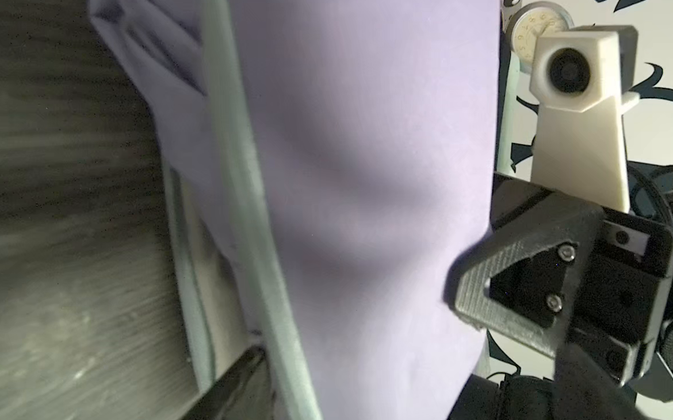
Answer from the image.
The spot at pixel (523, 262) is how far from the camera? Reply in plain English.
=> The camera is separated from the spot at pixel (523, 262) by 15.2 cm.
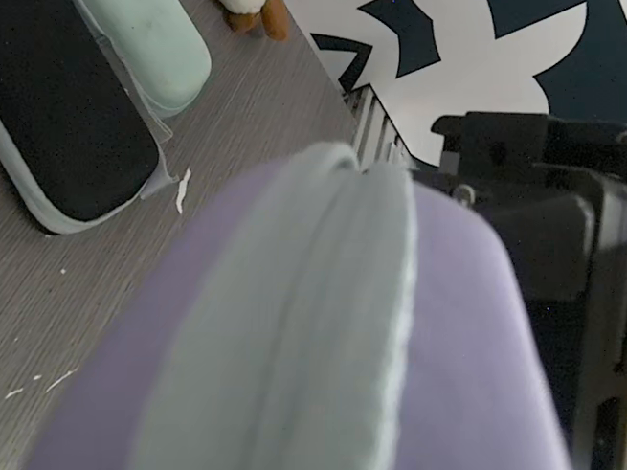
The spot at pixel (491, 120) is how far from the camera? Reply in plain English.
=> The camera is separated from the spot at pixel (491, 120) by 17.0 cm.
